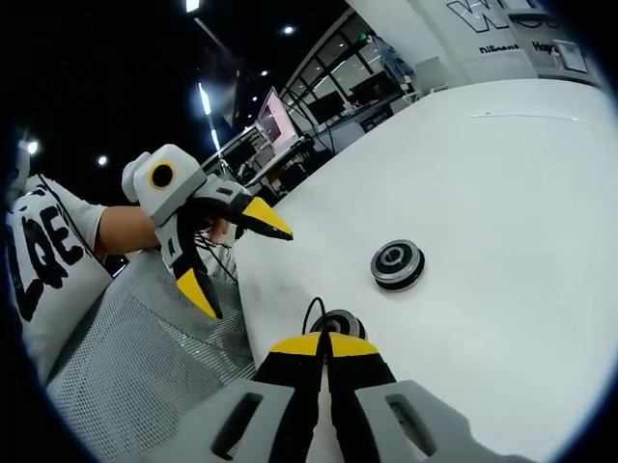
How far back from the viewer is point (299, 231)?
0.36 m

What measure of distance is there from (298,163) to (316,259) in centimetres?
323.7

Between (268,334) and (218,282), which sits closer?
(268,334)

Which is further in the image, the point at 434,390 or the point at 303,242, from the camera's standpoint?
the point at 303,242

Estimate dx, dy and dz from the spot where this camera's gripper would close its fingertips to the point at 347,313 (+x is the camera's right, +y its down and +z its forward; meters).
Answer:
(0.017, -0.006, 0.014)

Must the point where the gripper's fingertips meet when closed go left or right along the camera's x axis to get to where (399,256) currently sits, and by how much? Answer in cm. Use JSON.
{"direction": "right", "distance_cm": 6.0}

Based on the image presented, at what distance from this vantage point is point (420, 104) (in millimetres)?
664

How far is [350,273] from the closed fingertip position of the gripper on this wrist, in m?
0.08

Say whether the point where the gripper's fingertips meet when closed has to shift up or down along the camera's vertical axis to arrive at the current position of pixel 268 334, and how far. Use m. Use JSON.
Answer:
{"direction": "down", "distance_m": 0.044}

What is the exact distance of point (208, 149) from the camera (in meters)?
4.00

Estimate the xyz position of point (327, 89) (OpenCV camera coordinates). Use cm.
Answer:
(20.7, -308.2, 345.6)

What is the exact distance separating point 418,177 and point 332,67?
4224mm

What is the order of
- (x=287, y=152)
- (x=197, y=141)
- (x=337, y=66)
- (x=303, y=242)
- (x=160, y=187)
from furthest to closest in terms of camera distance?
(x=197, y=141), (x=337, y=66), (x=287, y=152), (x=303, y=242), (x=160, y=187)

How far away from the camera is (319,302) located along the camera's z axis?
19.5 cm

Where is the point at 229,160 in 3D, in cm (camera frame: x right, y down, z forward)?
(-154.8, -133.1, 315.9)

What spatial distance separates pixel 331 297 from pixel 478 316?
0.13 meters

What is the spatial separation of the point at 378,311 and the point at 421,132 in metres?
0.44

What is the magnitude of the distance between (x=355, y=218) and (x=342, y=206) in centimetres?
6.0

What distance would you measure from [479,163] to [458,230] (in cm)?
12.9

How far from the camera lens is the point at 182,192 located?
0.17 metres

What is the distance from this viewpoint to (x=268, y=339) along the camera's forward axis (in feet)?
0.63

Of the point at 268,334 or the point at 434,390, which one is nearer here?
the point at 434,390

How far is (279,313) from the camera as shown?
218 mm

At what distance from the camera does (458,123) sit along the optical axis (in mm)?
314

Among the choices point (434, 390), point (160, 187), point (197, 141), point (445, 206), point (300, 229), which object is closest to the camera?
point (434, 390)

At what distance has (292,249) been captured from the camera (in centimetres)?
32.3

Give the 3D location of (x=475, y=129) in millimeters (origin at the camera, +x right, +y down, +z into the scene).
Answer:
(292, -199, 254)
